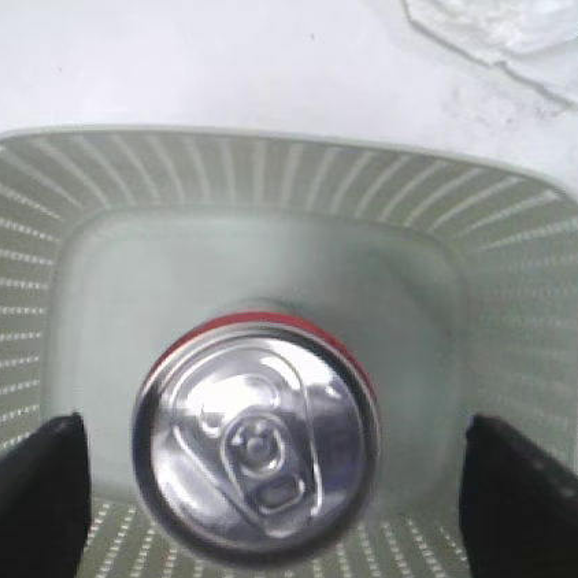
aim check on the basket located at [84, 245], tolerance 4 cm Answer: no
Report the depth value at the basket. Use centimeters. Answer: 29.1 cm
